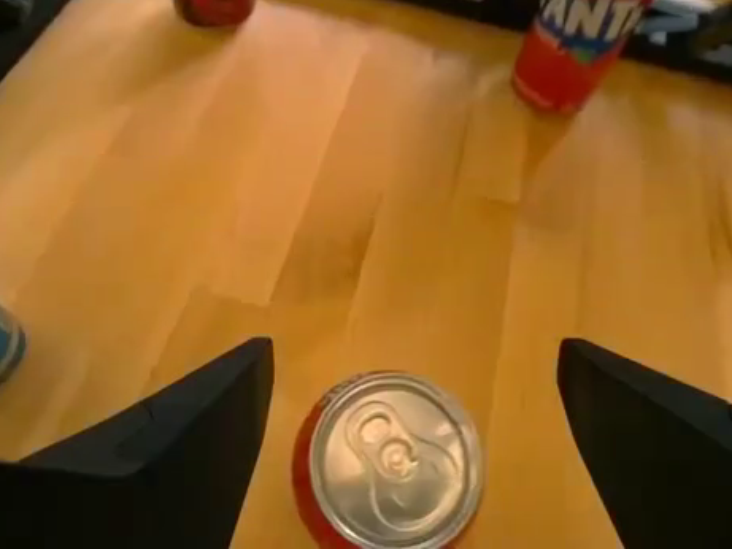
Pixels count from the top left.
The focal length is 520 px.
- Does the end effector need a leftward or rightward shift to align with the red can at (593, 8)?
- right
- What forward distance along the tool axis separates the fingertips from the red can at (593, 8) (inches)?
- 10.4 in
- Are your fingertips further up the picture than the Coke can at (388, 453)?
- yes
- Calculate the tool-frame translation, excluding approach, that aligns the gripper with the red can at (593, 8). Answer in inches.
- right: 5.2 in, then up: 3.9 in
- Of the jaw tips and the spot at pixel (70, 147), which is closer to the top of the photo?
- the spot at pixel (70, 147)
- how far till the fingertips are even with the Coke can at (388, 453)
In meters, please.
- 0.033 m
